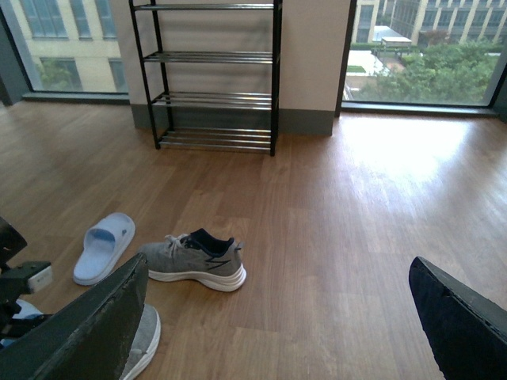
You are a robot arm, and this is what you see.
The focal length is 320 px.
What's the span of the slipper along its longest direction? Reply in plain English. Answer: A ruler laid along the slipper would read about 20.6 cm.
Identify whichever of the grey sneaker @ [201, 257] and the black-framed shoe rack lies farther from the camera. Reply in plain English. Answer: Comparing the grey sneaker @ [201, 257] with the black-framed shoe rack, the object at greater depth is the black-framed shoe rack.
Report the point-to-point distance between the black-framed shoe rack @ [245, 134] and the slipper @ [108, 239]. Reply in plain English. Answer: The black-framed shoe rack @ [245, 134] and the slipper @ [108, 239] are 81.3 cm apart.
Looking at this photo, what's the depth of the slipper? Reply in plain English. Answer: Along the camera's viewing axis, the slipper is 80.4 cm out.
